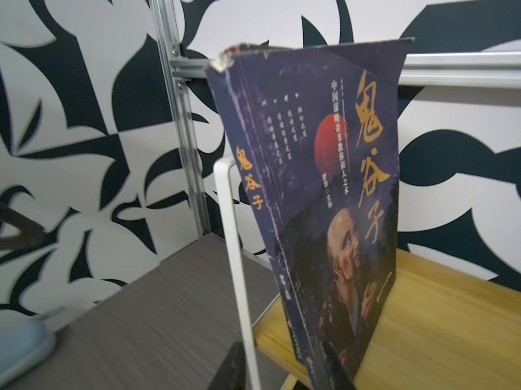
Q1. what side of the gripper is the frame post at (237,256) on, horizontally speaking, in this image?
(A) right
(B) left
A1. B

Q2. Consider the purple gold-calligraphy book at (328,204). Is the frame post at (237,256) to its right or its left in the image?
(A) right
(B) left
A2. B

